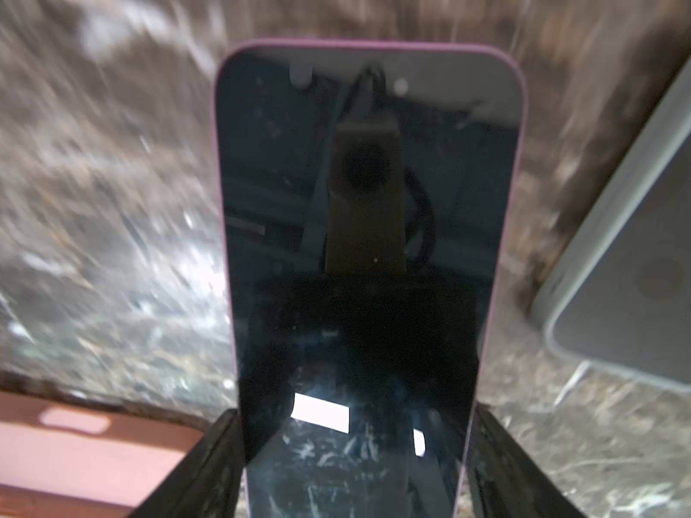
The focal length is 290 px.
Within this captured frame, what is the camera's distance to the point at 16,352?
111 mm

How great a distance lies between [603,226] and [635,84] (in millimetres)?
33

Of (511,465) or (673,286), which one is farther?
(673,286)

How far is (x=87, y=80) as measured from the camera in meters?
0.073

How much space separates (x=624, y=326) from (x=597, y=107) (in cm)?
6.2

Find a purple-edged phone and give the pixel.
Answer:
[362, 214]

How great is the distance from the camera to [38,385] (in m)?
0.118

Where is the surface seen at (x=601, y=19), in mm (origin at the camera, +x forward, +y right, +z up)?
(64, 59, 52)

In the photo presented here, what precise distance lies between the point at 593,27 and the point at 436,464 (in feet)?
0.383

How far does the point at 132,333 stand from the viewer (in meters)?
0.106

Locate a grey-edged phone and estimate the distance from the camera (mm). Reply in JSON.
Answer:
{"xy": [658, 268], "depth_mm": 78}

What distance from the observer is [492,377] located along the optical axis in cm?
11.0

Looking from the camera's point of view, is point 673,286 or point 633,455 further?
point 633,455

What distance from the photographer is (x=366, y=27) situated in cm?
6.6

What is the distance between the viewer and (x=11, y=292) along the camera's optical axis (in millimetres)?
100

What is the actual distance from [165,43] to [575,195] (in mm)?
113

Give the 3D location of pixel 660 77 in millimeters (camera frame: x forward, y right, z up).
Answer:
(68, 77, 42)

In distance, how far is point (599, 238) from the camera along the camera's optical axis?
3.03 inches

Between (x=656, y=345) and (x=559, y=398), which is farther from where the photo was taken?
(x=559, y=398)
